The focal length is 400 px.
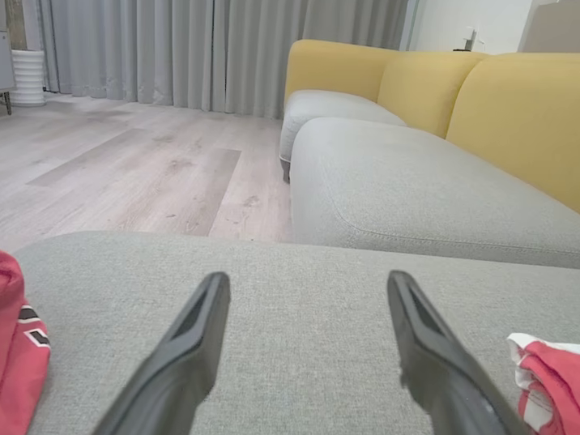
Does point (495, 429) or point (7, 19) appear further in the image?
point (7, 19)

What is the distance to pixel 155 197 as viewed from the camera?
155.9 centimetres

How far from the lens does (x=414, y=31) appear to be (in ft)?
10.48

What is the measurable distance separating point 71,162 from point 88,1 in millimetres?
2223

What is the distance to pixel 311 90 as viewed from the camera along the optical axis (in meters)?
2.82

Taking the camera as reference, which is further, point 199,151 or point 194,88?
point 194,88

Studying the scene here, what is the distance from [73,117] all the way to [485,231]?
2852mm

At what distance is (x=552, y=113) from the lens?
3.267 feet

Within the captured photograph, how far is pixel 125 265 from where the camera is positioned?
0.37 metres

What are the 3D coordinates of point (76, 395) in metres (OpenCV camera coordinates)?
(-0.122, 0.102, 0.219)

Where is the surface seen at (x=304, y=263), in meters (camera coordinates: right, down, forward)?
(0.016, 0.047, 0.398)

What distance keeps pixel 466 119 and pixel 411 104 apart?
0.58 m

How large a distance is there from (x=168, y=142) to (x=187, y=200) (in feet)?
3.16

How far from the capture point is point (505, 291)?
1.220 ft

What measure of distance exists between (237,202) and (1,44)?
1945mm

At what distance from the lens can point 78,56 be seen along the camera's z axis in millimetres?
3510

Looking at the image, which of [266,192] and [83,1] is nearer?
[266,192]

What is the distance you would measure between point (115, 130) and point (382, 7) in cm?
241.2

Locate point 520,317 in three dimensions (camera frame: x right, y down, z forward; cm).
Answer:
(19.8, 8.5, 32.2)

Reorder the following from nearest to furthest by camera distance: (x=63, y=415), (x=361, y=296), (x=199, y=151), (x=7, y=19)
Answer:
1. (x=63, y=415)
2. (x=361, y=296)
3. (x=199, y=151)
4. (x=7, y=19)

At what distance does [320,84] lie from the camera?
2918mm

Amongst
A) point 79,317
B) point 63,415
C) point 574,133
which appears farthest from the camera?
point 574,133

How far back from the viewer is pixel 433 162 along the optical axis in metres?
0.95
